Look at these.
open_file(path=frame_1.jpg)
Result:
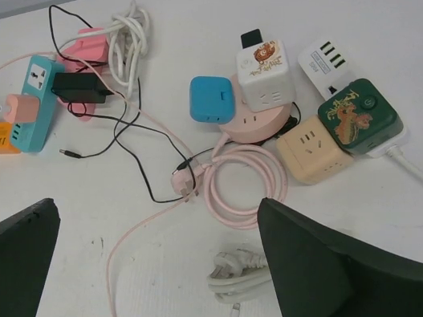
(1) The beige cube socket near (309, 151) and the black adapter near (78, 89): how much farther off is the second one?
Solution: 104mm
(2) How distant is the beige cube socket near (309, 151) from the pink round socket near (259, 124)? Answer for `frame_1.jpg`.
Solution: 74mm
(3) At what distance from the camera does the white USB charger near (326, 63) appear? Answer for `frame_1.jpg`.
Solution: 443mm
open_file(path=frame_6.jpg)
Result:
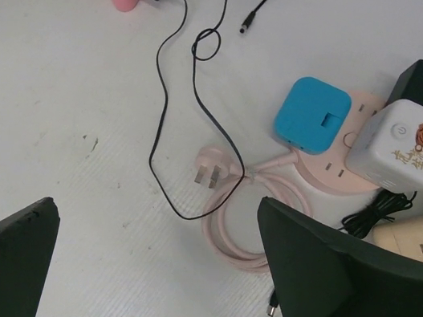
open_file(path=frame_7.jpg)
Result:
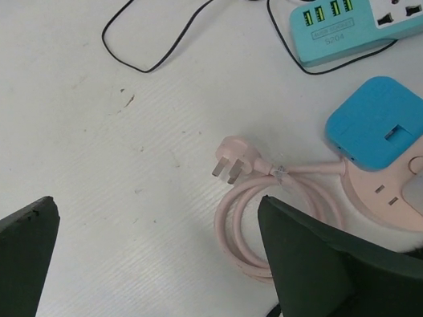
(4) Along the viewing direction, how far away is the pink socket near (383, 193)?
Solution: 290mm
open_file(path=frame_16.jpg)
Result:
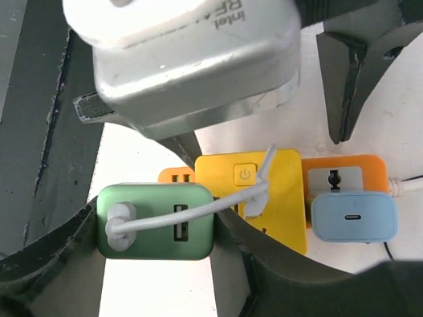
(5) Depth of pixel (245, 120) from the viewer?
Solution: 289mm
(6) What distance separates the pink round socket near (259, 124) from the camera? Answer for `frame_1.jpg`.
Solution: 434mm
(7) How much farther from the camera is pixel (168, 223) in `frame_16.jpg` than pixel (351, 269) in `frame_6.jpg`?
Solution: 31mm
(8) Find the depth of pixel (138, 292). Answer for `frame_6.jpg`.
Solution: 356mm
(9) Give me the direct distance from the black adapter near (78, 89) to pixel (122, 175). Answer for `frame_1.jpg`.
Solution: 144mm
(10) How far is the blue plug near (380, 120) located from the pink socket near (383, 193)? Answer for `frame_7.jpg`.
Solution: 57mm
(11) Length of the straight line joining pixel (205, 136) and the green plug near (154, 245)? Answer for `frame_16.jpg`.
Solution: 185mm
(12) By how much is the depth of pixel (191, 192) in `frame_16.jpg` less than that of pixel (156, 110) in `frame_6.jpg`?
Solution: 269mm
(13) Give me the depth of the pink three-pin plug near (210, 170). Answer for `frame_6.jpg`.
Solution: 353mm
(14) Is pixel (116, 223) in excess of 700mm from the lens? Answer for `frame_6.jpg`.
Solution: No
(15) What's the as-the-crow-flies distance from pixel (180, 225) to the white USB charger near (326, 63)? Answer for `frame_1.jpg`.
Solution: 273mm
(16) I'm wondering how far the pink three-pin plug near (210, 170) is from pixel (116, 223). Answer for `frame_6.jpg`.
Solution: 119mm
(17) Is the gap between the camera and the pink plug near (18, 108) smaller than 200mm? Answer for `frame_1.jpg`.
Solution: No
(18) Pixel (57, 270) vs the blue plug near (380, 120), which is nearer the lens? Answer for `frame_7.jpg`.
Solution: The blue plug near (380, 120)
